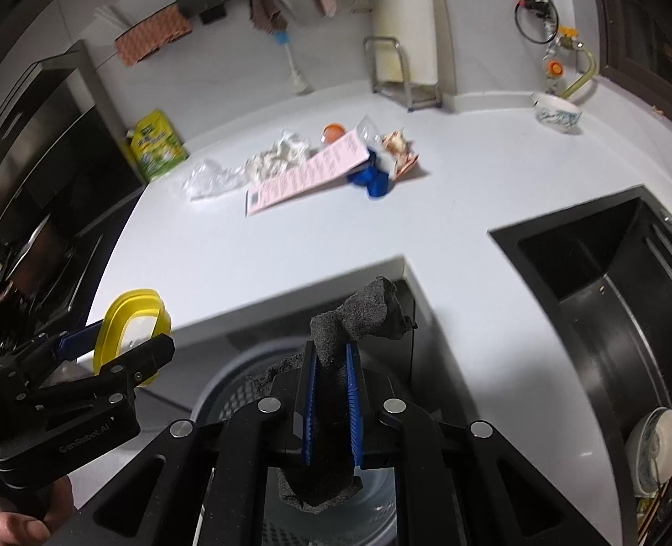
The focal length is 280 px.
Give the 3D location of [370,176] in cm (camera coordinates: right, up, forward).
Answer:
(4.3, 11.8, 32.9)

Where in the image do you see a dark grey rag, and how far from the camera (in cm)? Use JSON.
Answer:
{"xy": [364, 317], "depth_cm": 13.2}

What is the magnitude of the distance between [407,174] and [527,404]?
0.308 meters

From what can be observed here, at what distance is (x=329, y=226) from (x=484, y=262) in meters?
0.172

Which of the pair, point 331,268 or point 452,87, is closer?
point 331,268

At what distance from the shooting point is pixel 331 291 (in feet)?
0.933

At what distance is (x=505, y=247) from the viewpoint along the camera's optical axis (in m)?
0.246

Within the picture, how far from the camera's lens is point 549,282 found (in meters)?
0.210

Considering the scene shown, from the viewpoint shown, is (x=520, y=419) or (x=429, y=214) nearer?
(x=520, y=419)

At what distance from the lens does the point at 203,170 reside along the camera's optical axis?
1.386 ft

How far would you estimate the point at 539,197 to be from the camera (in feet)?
0.924

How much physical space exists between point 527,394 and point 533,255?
142 mm

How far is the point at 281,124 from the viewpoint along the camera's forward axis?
612mm

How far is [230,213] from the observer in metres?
0.388

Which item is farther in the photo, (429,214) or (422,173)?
(422,173)

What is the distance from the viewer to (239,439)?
0.192ft

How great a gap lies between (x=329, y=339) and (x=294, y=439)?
5.6 cm

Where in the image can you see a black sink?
[601, 295]

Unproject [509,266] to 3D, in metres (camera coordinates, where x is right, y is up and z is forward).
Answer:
(0.166, 0.008, 0.233)

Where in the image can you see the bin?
[328,532]
